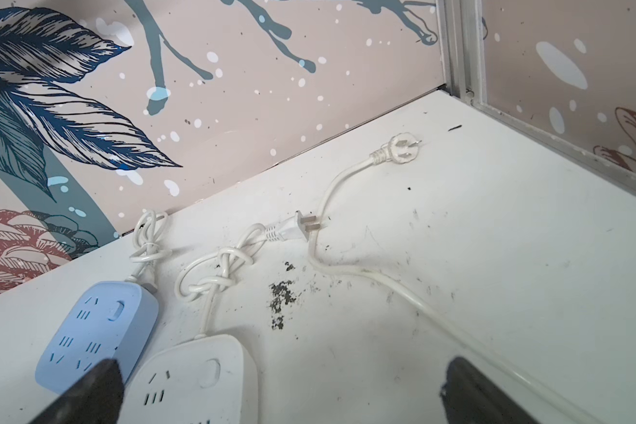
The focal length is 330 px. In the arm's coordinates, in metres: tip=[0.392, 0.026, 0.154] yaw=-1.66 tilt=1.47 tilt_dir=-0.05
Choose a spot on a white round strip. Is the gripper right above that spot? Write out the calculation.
White round strip: at (191, 409)
Where the gripper would land: below the picture
Gap right in the picture ≈ -0.107 m
Gap up in the picture ≈ 0.057 m
Picture right, in the arm's axes = (cos(yaw), sin(yaw)) = (cos(-1.66), sin(-1.66)) = (-0.089, -0.996)
Picture up, in the arm's axes = (-sin(yaw), cos(yaw)) = (0.996, -0.089)
Move = gap right × picture right + gap up × picture up = -0.107 × (-0.089, -0.996) + 0.057 × (0.996, -0.089) = (0.066, 0.101) m
New position = tip + move = (0.392, 0.026) + (0.066, 0.101) = (0.458, 0.127) m
Distance to move = √(0.066² + 0.101²) = 0.121 m
Lined up (within 0.02 m)? 0.121 ≥ 0.02, so no
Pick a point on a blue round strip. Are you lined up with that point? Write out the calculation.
Blue round strip: at (98, 334)
Where the gripper would land: below the picture
Gap right in the picture ≈ -0.220 m
Gap up in the picture ≈ 0.133 m
Picture right, in the arm's axes = (cos(yaw), sin(yaw)) = (cos(-1.66), sin(-1.66)) = (-0.089, -0.996)
Picture up, in the arm's axes = (-sin(yaw), cos(yaw)) = (0.996, -0.089)
Move = gap right × picture right + gap up × picture up = -0.220 × (-0.089, -0.996) + 0.133 × (0.996, -0.089) = (0.152, 0.207) m
New position = tip + move = (0.392, 0.026) + (0.152, 0.207) = (0.544, 0.233) m
Distance to move = √(0.152² + 0.207²) = 0.257 m
Lined up (within 0.02 m)? 0.257 ≥ 0.02, so no
